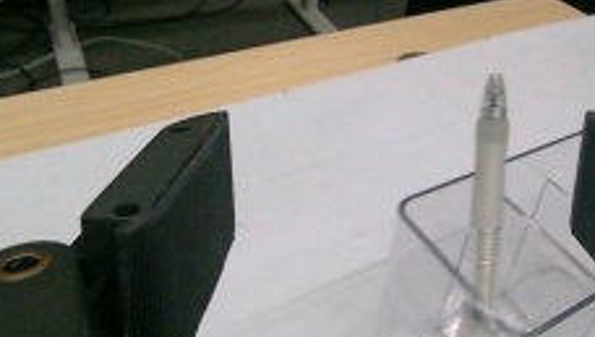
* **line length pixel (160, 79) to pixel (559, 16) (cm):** 42.3
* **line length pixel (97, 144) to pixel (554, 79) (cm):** 34.7
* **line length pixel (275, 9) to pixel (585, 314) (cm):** 188.7
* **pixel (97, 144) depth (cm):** 36.3
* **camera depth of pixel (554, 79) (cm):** 44.4
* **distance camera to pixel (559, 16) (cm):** 58.5
